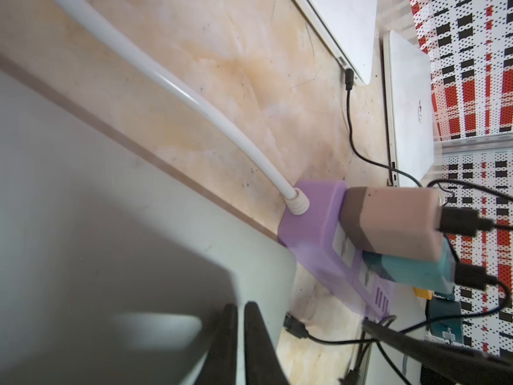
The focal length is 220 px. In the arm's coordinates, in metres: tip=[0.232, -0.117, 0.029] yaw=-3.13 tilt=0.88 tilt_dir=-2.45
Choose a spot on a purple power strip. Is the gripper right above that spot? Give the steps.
Purple power strip: pixel (312, 234)
Spot straight below the gripper: (212, 300)
Error right in the picture: about 0.054 m
Error up in the picture: about 0.028 m
Picture right, in the arm's axes = (cos(yaw), sin(yaw)) = (cos(-3.13), sin(-3.13)) = (-1.000, -0.012)
Picture up, in the arm's axes = (-sin(yaw), cos(yaw)) = (0.012, -1.000)
Move = error right * picture right + error up * picture up = 0.054 * (-1.000, -0.012) + 0.028 * (0.012, -1.000) = (-0.054, -0.029) m
Target = tip + move = (0.232, -0.117) + (-0.054, -0.029) = (0.178, -0.146) m
Distance to move = sqrt((-0.054)^2 + (-0.029)^2) = 0.061 m
Lined up (within 0.02 m)? 0.061 >= 0.02, so no
